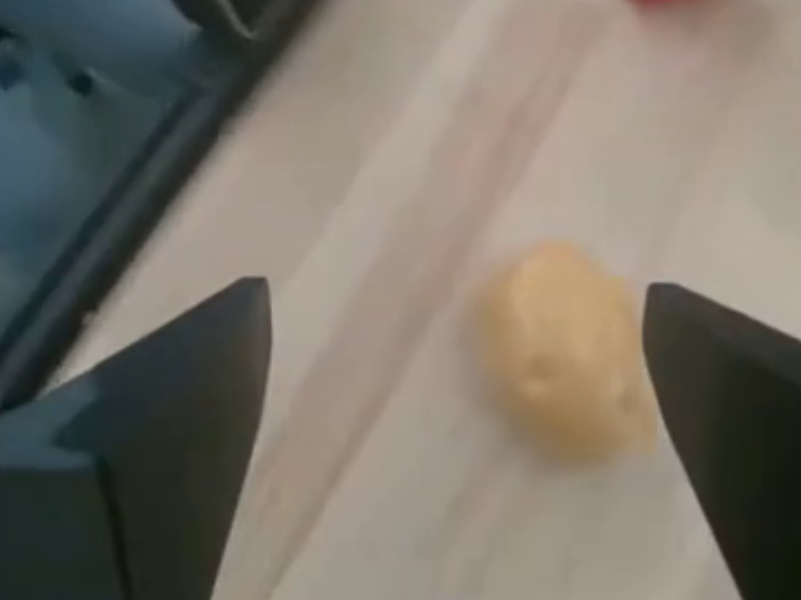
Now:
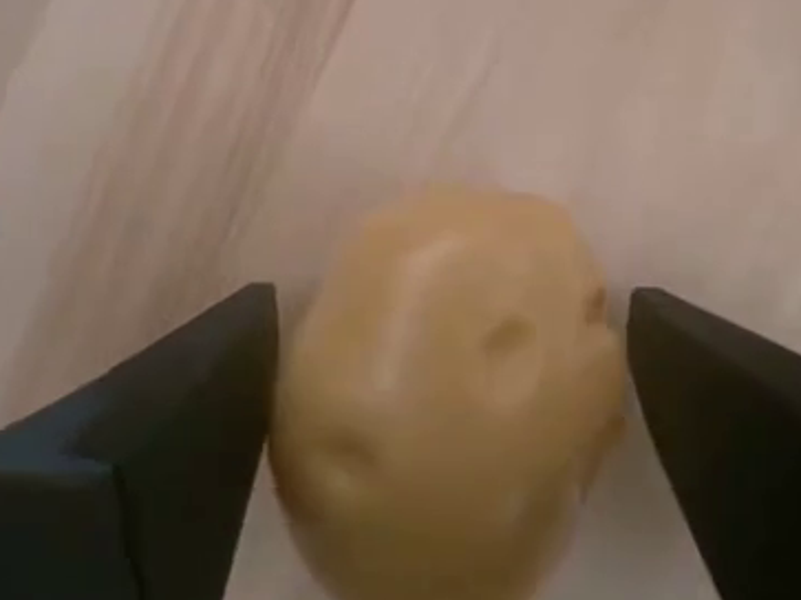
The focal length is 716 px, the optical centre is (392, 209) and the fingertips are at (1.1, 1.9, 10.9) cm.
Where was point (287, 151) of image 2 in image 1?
[492, 227]
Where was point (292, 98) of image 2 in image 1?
[495, 203]
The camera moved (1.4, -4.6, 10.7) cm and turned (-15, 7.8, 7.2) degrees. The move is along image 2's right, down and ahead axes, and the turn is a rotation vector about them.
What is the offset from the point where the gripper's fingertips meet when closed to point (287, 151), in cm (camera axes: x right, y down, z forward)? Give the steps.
Match in image 1: (492, 227)
Lens distortion: small
Without the rotation = (492, 227) rotated by (15, -7.8, -7.2) degrees = (385, 30)
Disparity in y = 30 − 151 = -121 px
Pixels from centre = 30 − 209 = -179 px
Depth = (focal length × move down − pixels from centre × move ahead) / disparity = (716 × (-4.6) − (-179) × 10.7) / (-121) = (-3293.6 − (-1915.3)) / (-121) = -1378.3 / (-121) = 11.4 cm
Right of the camera = (x − centre x) × depth / focal length = (287 − 392) × 11.4 / 716 = -1.7 cm
Down from the camera = (y − centre y) × depth / focal length = (151 − 209) × 11.4 / 716 = -0.9 cm
From the fingertips = (right, down, depth) − fingertips = (-1.7, -0.9, 11.4) − (1.1, 1.9, 10.9) = (-2.8, -2.8, 0.5) cm
Is that point where the fingertips would close? no
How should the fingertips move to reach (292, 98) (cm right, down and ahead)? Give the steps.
Match in image 1: (495, 203)
Lens distortion: small
Without the rotation = (495, 203) rotated by (15, -7.8, -7.2) degrees = (385, 5)
Disparity in x = 385 − 292 = 93 px
Pixels from centre = 385 − 392 = -7 px
Depth = (focal length × move right − pixels from centre × move ahead) / disparity = (716 × 1.4 − (-7) × 10.7) / 93 = (1002.4 − (-74.9)) / 93 = 1077.3 / 93 = 11.6 cm
Right of the camera = (x − centre x) × depth / focal length = (292 − 392) × 11.6 / 716 = -1.6 cm
Down from the camera = (y − centre y) × depth / focal length = (98 − 209) × 11.6 / 716 = -1.8 cm
From the fingertips = (right, down, depth) − fingertips = (-1.6, -1.8, 11.6) − (1.1, 1.9, 10.9) = (-2.7, -3.7, 0.7) cm
Is that point where the fingertips would close? no
